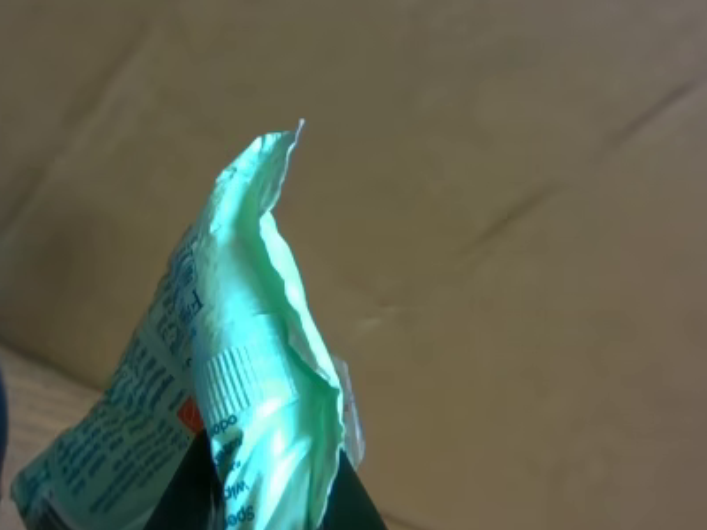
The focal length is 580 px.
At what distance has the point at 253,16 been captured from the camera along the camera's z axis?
0.542 feet

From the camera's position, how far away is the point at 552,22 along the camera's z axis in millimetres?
179

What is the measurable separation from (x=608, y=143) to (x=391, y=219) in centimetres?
7.8

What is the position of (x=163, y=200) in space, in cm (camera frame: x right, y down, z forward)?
(-6.9, -2.4, 20.1)

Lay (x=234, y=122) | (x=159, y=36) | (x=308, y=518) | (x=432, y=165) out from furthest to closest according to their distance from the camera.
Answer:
1. (x=432, y=165)
2. (x=234, y=122)
3. (x=159, y=36)
4. (x=308, y=518)

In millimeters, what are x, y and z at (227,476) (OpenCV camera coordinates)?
(-16, 27, 73)

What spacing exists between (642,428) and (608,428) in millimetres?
18

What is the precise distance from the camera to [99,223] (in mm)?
205

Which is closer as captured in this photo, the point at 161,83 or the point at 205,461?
the point at 205,461

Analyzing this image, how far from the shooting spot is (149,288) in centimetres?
22.7

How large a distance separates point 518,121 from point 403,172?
4.1 centimetres

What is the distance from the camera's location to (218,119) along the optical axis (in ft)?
0.606

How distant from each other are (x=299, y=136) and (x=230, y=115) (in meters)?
0.024

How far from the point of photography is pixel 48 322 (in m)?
0.232

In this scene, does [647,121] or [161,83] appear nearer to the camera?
[161,83]

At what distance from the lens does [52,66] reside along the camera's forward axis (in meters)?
0.166

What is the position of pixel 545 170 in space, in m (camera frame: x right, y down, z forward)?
(0.067, -0.034, 0.214)

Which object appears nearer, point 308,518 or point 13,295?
point 308,518

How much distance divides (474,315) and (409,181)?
0.078 m

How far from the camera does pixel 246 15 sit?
16.5cm

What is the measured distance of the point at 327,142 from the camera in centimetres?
19.5

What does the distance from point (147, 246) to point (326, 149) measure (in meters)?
0.079

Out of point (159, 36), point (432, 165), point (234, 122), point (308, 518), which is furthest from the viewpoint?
point (432, 165)
